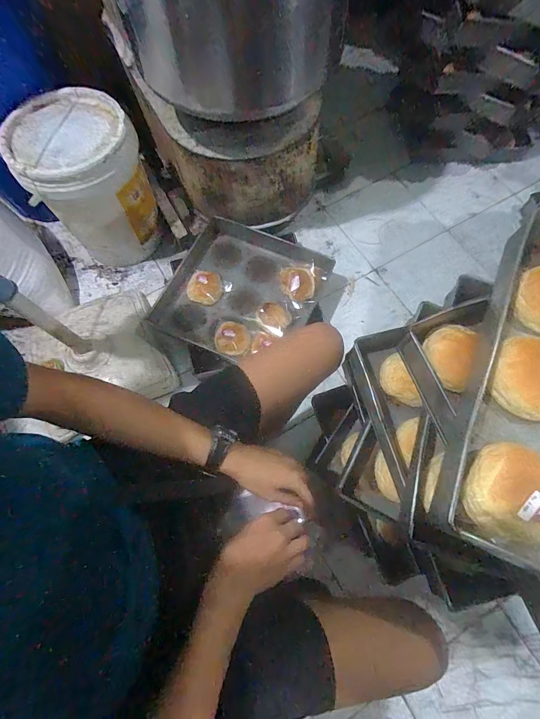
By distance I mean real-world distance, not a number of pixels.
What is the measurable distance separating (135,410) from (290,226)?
869mm

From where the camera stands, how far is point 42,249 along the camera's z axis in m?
0.981

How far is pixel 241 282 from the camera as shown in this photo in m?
1.002

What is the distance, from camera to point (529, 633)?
74.3 cm

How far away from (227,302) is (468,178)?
932 millimetres

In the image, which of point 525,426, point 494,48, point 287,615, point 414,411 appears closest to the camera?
point 525,426

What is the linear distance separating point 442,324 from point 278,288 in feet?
1.882

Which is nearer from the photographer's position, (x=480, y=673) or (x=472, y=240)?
(x=480, y=673)

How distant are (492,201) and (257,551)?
1301 millimetres

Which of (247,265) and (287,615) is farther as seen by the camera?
(247,265)

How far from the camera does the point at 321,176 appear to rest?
1.174 m

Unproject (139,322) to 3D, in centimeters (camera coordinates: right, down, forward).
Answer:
(-36.3, -10.2, 95.4)

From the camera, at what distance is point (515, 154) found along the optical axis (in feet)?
3.770

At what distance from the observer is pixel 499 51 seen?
924 millimetres

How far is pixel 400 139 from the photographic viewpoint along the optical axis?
1.169 meters

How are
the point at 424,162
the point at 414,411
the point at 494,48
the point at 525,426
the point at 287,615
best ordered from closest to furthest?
the point at 525,426 < the point at 287,615 < the point at 414,411 < the point at 494,48 < the point at 424,162

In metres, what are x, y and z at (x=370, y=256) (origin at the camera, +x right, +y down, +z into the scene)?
(0.325, -0.334, 1.112)

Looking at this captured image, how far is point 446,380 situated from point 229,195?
0.779 metres

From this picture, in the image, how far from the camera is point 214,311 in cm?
97.8

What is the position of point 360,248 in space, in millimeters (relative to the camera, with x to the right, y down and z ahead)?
(295, -361, 1122)

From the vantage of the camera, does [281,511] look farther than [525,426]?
Yes

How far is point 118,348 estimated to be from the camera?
925 millimetres

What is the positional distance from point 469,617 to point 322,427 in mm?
550
